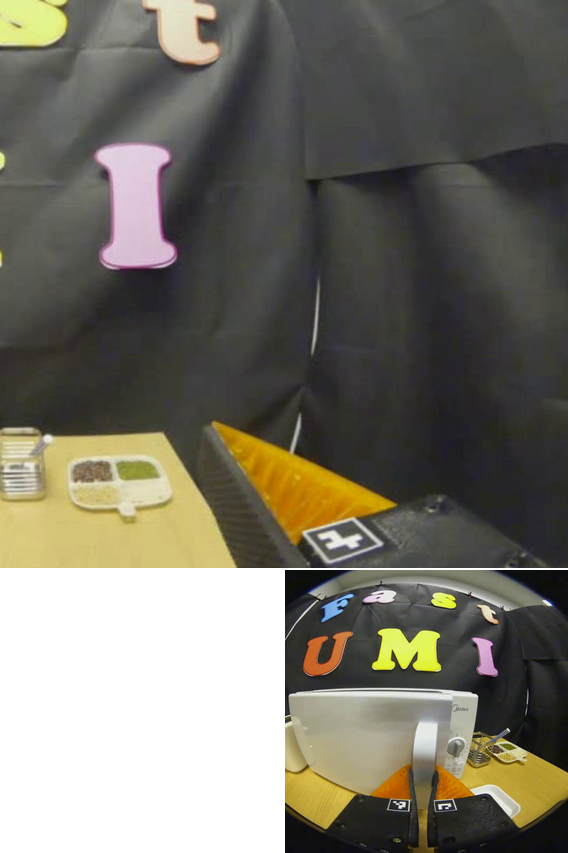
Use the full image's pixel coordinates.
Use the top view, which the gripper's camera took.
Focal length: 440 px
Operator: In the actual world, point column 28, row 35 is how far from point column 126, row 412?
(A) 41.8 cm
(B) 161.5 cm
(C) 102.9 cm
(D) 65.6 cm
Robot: (C)
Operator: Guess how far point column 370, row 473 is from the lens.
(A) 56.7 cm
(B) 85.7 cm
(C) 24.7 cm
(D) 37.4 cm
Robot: (B)
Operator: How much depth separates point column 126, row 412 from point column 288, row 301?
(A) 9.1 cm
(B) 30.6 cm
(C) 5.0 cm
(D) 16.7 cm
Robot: (D)
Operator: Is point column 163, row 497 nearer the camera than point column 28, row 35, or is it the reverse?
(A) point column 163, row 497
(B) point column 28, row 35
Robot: (A)
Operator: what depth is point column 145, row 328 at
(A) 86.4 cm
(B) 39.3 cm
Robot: (A)
